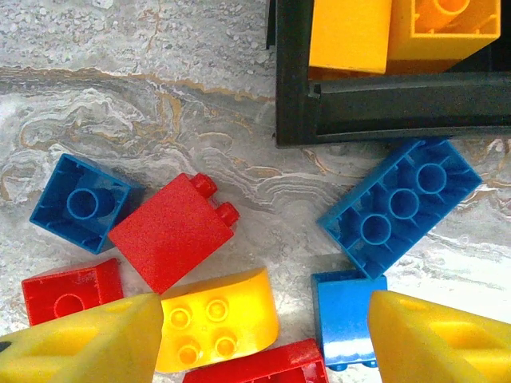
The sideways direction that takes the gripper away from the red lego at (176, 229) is right.
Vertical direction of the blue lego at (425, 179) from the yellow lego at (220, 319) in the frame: up
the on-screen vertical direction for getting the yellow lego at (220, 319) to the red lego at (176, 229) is up
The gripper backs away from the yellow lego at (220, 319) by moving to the right.
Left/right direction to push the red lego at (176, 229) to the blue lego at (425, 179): right.
